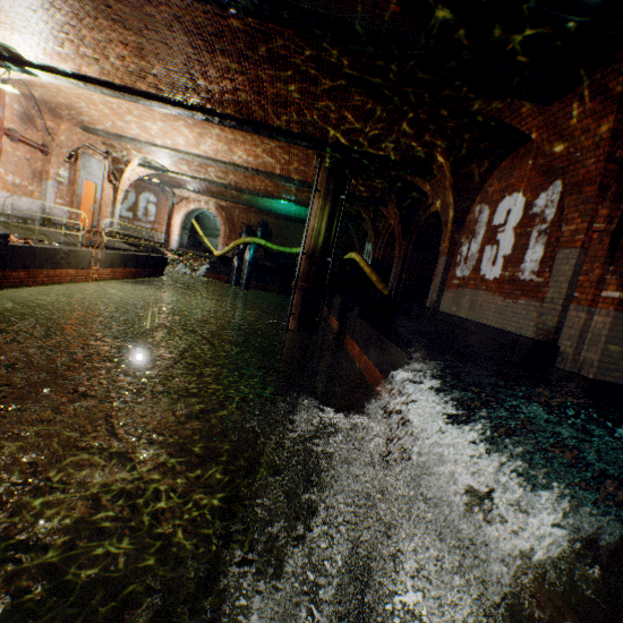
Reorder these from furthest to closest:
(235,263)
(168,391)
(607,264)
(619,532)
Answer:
(235,263), (168,391), (607,264), (619,532)

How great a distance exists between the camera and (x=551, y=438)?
13.2ft

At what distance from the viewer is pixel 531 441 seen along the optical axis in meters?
4.00

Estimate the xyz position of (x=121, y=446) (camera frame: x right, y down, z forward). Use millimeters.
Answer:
(-5592, 4036, 10774)

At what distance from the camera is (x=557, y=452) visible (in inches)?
147

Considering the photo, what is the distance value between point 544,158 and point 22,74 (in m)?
12.6

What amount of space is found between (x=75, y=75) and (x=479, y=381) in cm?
1145

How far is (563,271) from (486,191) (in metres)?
4.36

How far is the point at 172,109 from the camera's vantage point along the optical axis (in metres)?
9.84

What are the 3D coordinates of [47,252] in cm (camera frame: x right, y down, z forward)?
(-813, -179, 1170)

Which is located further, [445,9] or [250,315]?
[250,315]

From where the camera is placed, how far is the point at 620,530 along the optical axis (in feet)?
6.42

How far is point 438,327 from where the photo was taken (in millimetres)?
9285

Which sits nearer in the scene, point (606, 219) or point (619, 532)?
point (619, 532)

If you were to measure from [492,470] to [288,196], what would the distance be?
58.5 ft

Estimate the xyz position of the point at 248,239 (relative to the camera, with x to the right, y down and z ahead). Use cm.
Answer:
(-440, -502, 2630)

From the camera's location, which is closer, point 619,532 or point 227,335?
point 619,532

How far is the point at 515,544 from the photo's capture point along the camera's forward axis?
3061mm

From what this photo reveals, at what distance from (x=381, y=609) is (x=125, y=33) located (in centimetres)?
1009

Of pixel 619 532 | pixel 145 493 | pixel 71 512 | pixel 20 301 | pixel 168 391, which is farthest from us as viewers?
pixel 168 391

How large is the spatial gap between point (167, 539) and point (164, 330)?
17.1m

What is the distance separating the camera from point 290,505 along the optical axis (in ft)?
29.2

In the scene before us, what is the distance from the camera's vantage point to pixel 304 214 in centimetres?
2443
